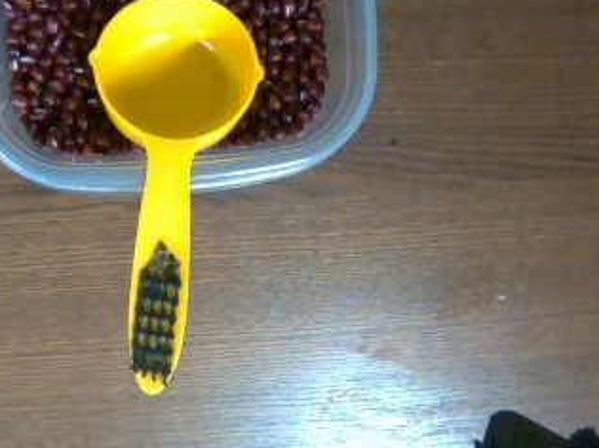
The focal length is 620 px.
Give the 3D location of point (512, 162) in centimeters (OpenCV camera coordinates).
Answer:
(11.1, -3.3, 35.2)

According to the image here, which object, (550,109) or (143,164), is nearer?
(143,164)

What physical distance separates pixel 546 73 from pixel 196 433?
0.27 m

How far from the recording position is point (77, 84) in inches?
9.83

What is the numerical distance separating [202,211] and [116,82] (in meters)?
0.10

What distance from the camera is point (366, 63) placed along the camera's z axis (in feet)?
0.81

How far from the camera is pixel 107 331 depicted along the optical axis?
1.005 ft

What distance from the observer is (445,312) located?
353 mm

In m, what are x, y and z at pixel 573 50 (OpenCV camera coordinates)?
(0.142, -0.092, 0.353)

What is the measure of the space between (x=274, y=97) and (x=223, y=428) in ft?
0.58

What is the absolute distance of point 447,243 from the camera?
1.142 feet

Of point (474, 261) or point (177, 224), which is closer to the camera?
point (177, 224)

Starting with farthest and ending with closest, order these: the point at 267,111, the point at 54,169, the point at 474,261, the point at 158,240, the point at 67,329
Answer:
the point at 474,261
the point at 67,329
the point at 267,111
the point at 54,169
the point at 158,240

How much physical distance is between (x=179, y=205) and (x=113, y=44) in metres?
0.08

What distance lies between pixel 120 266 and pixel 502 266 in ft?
0.67

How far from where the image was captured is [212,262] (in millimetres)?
316

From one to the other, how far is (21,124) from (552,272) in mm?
288

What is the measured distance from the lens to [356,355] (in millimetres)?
343

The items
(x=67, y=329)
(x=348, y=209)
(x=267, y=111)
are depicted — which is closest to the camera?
(x=267, y=111)

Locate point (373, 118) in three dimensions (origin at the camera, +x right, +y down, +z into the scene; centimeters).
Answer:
(3.7, -5.5, 32.9)

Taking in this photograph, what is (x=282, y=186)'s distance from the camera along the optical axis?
1.052 ft

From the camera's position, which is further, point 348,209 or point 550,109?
point 550,109

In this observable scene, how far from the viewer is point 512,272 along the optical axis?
36.0 centimetres
